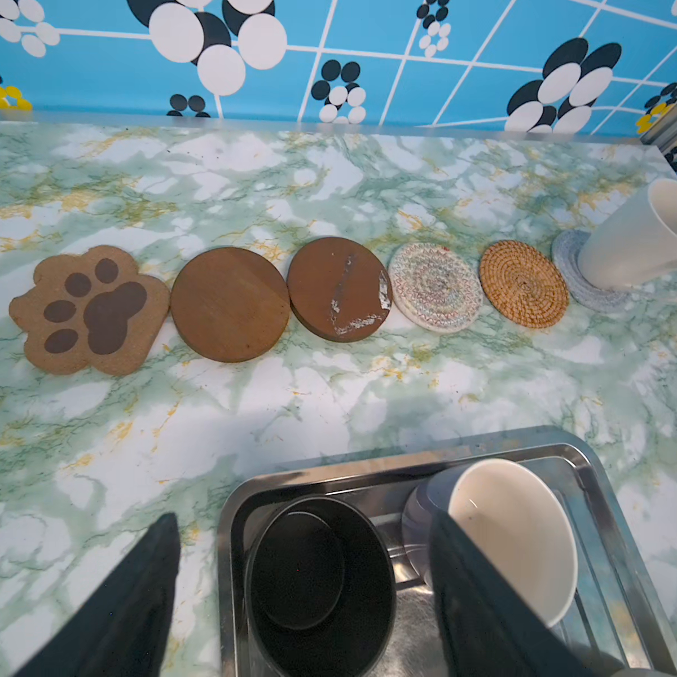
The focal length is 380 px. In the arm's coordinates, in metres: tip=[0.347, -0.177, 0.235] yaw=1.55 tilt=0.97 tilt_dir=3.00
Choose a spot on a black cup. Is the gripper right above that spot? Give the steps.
Black cup: at (321, 581)
Spot straight below the gripper: (254, 532)
Gap right in the image ≈ 0.057 m
Gap up in the image ≈ -0.029 m
Image right, in the arm's axes = (cos(yaw), sin(yaw)) = (cos(1.55), sin(1.55)) = (0.021, 1.000)
Image up, in the arm's axes = (-sin(yaw), cos(yaw)) = (-1.000, 0.021)
Move = gap right × image right + gap up × image up = 0.057 × (0.021, 1.000) + (-0.029) × (-1.000, 0.021) = (0.030, 0.056) m
Target = tip + move = (0.347, -0.177) + (0.030, 0.056) = (0.377, -0.121) m
Length of the move = √(0.030² + 0.056²) = 0.064 m
Lined up (within 0.02 m)? 0.064 ≥ 0.02, so no
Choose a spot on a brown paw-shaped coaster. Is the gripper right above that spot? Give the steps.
Brown paw-shaped coaster: at (92, 311)
Spot straight below the gripper: (254, 532)
Gap right in the image ≈ -0.143 m
Gap up in the image ≈ 0.160 m
Image right, in the arm's axes = (cos(yaw), sin(yaw)) = (cos(1.55), sin(1.55)) = (0.021, 1.000)
Image up, in the arm's axes = (-sin(yaw), cos(yaw)) = (-1.000, 0.021)
Move = gap right × image right + gap up × image up = -0.143 × (0.021, 1.000) + 0.160 × (-1.000, 0.021) = (-0.163, -0.140) m
Target = tip + move = (0.347, -0.177) + (-0.163, -0.140) = (0.184, -0.317) m
Length of the move = √((-0.163)² + (-0.140)²) = 0.215 m
Lined up (within 0.02 m)? 0.215 ≥ 0.02, so no
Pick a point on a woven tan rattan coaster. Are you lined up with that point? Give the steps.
Woven tan rattan coaster: at (524, 285)
Spot straight below the gripper: (254, 532)
Gap right in the image ≈ 0.300 m
Gap up in the image ≈ 0.231 m
Image right, in the arm's axes = (cos(yaw), sin(yaw)) = (cos(1.55), sin(1.55)) = (0.021, 1.000)
Image up, in the arm's axes = (-sin(yaw), cos(yaw)) = (-1.000, 0.021)
Move = gap right × image right + gap up × image up = 0.300 × (0.021, 1.000) + 0.231 × (-1.000, 0.021) = (-0.225, 0.305) m
Target = tip + move = (0.347, -0.177) + (-0.225, 0.305) = (0.122, 0.128) m
Length of the move = √((-0.225)² + 0.305²) = 0.379 m
Lined up (within 0.02 m)? 0.379 ≥ 0.02, so no
